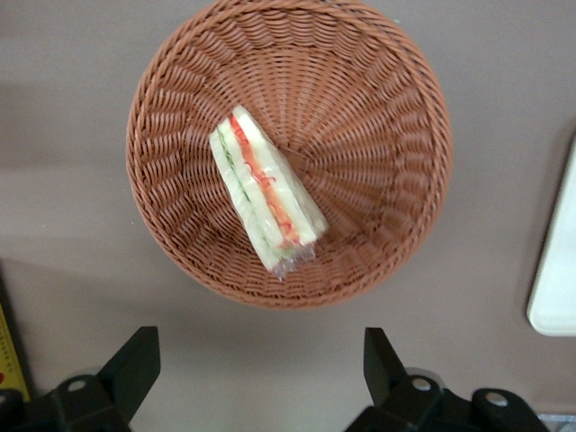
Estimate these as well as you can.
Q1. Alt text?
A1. A wrapped sandwich lies in a round brown wicker basket on a grey surface.

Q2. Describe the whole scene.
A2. A round brown wicker basket sits on a plain grey surface with a plastic-wrapped sandwich inside it. Two black gripper fingers reach in from the bottom of the view. Part of a white object shows at the right edge, and something yellow and black is partly visible at the lower left.

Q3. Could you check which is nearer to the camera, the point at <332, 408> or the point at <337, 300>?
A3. the point at <337, 300>

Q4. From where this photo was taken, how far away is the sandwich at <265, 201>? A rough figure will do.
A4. ~28 centimeters

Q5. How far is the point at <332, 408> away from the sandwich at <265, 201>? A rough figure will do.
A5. ~36 centimeters

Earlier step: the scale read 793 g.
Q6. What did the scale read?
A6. 793 g

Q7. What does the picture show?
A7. A view from above of a round woven basket holding a sandwich in clear wrapping, with black gripper fingers at the bottom edge.

